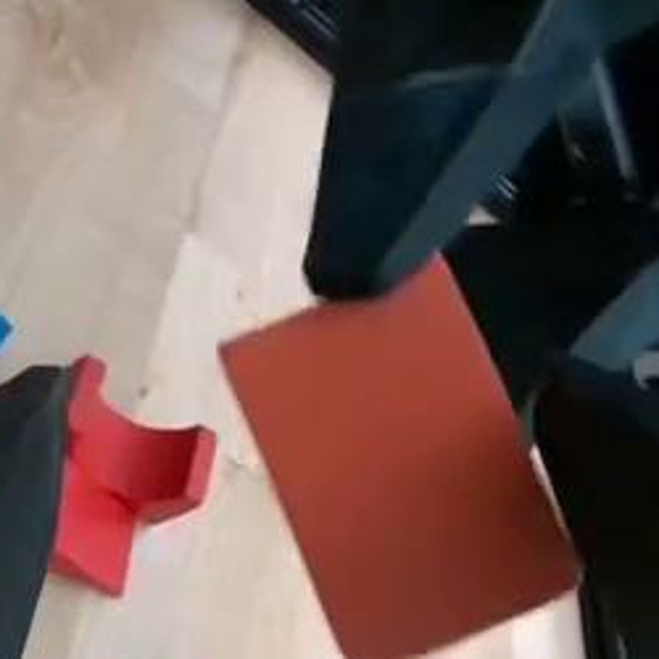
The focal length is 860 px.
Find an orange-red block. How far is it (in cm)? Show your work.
Position in the image: (430, 536)
Edge pixels: (334, 305), (470, 633)
Size in pixels = √((470 - 334)² + (633 - 305)²) = 355 px
Real size ≈ 4.1 cm
Depth = focal length × real size / size in pixels = 860 × 4.1 / 355 = 9.9 cm
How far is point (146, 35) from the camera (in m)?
0.46
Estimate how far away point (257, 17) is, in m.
0.55
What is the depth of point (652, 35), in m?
0.15
